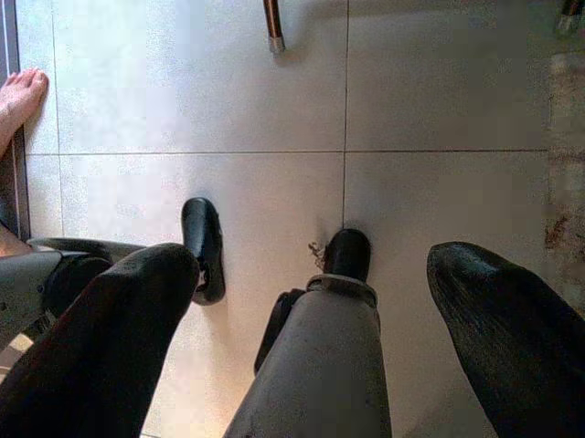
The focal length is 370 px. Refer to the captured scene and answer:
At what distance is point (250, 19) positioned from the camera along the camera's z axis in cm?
61.8

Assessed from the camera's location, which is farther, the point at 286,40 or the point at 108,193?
the point at 108,193

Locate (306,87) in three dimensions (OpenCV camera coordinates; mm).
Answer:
(24, -211, 608)

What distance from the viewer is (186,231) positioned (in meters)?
0.657

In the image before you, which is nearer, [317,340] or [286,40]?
[317,340]

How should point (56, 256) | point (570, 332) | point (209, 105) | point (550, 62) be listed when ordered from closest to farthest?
point (570, 332), point (56, 256), point (550, 62), point (209, 105)

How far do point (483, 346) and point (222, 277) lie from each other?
0.625 metres

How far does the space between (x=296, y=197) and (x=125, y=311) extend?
565mm

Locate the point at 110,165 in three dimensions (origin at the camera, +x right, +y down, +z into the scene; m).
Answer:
(-0.353, -0.096, 0.714)

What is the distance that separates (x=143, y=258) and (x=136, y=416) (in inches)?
1.29

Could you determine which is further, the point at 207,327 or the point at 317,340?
the point at 207,327

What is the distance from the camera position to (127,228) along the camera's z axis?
71.6cm

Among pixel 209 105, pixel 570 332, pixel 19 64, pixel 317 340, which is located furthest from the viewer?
pixel 19 64

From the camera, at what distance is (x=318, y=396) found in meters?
0.139

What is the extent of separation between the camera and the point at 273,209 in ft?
2.103

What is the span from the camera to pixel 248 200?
65.1 centimetres

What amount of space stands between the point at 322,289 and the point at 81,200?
630mm

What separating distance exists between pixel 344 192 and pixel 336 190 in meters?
0.013

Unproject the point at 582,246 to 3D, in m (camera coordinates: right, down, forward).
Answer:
(0.437, 0.048, 0.553)

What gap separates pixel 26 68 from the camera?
72.9 centimetres

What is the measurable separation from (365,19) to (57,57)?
0.597 m

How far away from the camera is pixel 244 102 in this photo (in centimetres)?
63.6

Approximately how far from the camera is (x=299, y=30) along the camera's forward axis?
601 mm
